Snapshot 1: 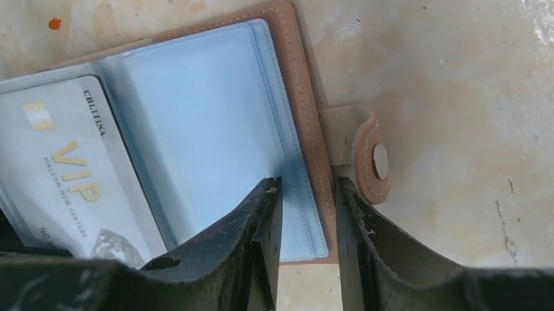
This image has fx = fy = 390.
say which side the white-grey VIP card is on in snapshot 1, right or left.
left
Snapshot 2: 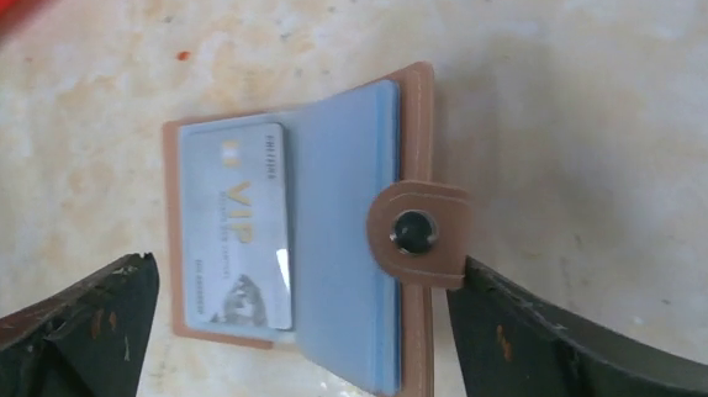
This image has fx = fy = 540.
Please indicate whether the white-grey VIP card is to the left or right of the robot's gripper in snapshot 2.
left
